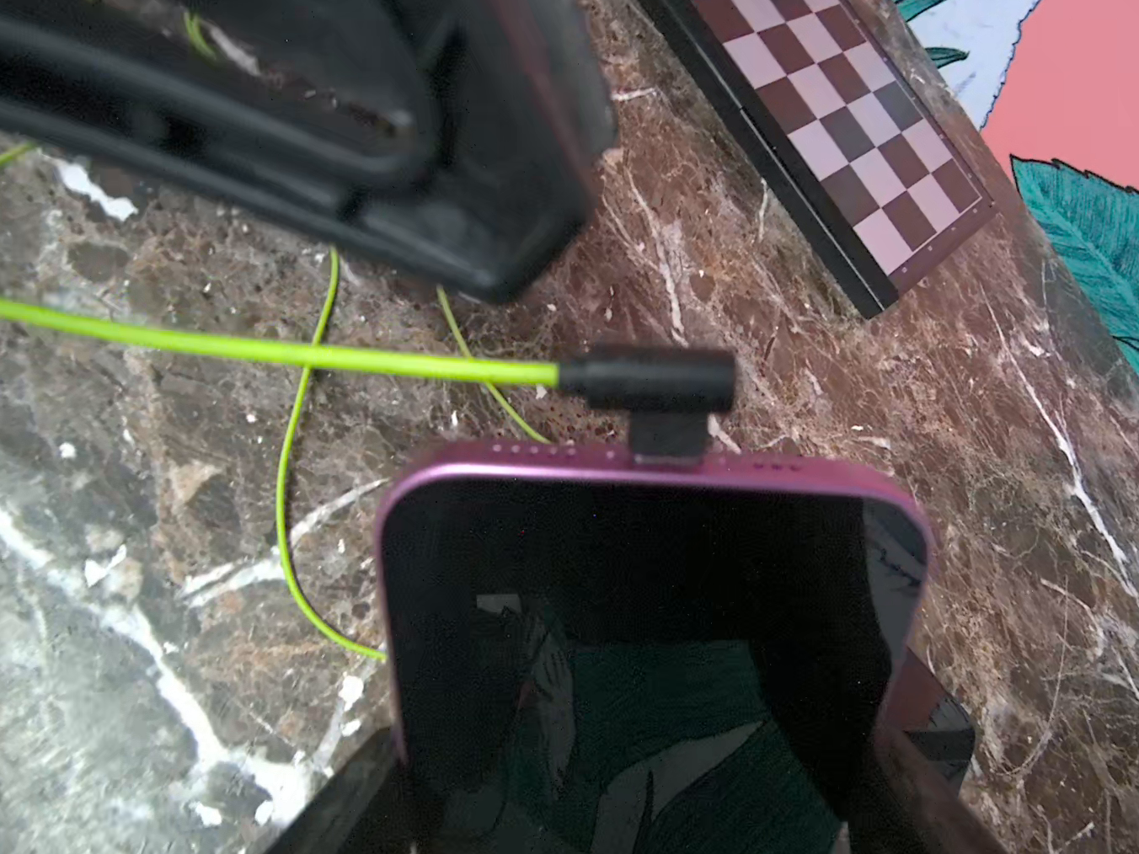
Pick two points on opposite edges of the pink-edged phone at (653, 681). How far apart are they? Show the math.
True size ≈ 6.8 cm
Edge pixels: (394, 680), (890, 683)
Size in the image = √((890 - 394)² + (683 - 680)²) = 496 px
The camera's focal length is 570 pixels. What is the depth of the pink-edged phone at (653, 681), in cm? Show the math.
Depth = focal length · true size / size in the image = 570 · 6.8 / 496 = 7.8 cm
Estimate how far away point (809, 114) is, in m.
0.34
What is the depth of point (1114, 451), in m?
0.41
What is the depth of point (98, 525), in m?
0.19
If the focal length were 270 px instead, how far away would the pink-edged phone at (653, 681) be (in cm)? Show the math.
Depth = focal length · true size / size in the image = 270 · 6.8 / 496 = 3.7 cm
